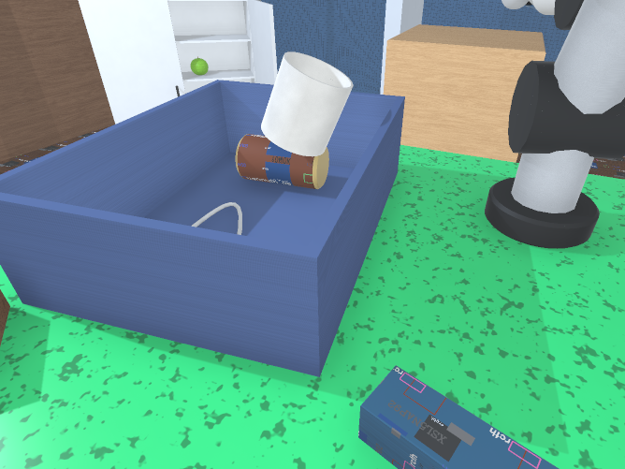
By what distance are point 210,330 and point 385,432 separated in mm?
161

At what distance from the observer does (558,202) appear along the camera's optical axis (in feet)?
1.48

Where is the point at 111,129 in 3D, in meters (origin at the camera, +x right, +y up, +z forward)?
(-0.220, 0.116, 0.465)

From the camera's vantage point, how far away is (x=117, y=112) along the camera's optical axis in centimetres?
188.6

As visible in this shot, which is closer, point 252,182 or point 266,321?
point 266,321

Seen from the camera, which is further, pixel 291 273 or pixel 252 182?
pixel 252 182

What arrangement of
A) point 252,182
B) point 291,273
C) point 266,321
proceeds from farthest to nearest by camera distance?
point 252,182, point 266,321, point 291,273

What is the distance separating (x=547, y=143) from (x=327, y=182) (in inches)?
11.84

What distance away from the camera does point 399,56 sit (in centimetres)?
136.8

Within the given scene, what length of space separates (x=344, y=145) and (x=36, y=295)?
0.43 meters

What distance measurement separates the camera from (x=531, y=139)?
41.2 cm

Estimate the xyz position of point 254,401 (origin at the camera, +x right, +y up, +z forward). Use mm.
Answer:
(-44, -127, 311)

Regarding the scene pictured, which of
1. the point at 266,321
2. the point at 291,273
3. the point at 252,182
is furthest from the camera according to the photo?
the point at 252,182

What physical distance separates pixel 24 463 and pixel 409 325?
29.9cm

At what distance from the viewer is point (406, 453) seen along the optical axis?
9.75 inches

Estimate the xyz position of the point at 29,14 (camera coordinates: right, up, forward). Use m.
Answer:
(-1.509, 1.178, 2.290)

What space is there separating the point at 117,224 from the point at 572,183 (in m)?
0.46

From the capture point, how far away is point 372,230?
479 mm

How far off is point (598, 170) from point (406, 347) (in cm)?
240.1

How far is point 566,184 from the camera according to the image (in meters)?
0.44

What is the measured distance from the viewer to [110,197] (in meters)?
0.48

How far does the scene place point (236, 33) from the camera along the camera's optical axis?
6.488 feet
